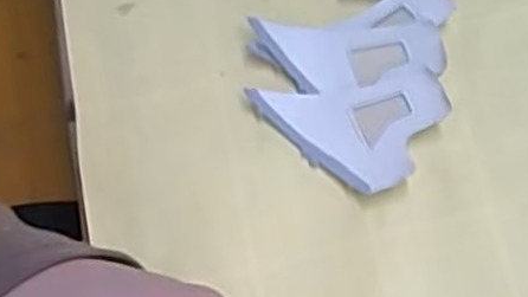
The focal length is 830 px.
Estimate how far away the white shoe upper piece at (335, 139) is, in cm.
34.2
